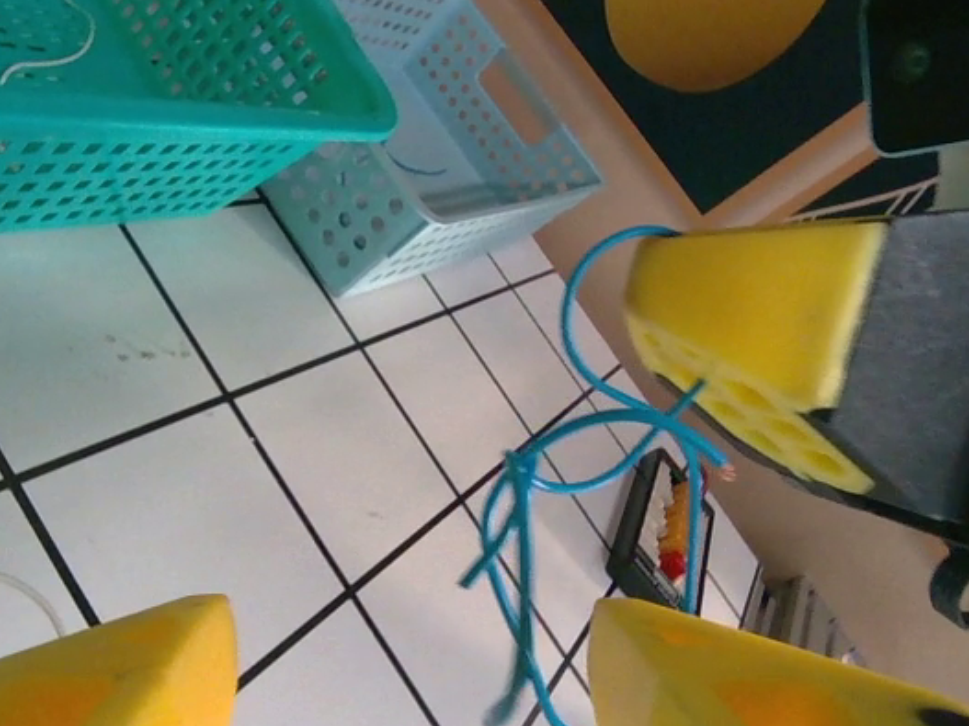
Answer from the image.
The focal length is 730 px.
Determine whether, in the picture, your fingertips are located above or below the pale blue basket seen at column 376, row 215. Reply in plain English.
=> In the picture, the fingertips are below the pale blue basket seen at column 376, row 215.
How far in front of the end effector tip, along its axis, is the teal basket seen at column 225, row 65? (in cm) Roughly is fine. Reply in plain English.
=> The axial distance from the jaws to the teal basket seen at column 225, row 65 is 33 cm.
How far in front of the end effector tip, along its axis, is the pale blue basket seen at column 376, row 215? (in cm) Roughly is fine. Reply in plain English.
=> The axial distance from the jaws to the pale blue basket seen at column 376, row 215 is 30 cm.
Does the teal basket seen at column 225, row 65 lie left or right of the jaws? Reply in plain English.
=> Relative to the end effector, the teal basket seen at column 225, row 65 falls on the left.
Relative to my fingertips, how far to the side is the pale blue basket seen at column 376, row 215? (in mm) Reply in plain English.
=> In the left-right direction, the pale blue basket seen at column 376, row 215 is displaced from the claw by 15 mm to the left.
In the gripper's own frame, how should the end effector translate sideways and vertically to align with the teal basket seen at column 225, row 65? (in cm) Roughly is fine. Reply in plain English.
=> Aligning the claw with the teal basket seen at column 225, row 65 in the gripper's own frame takes 9 cm to the left and 5 cm up.
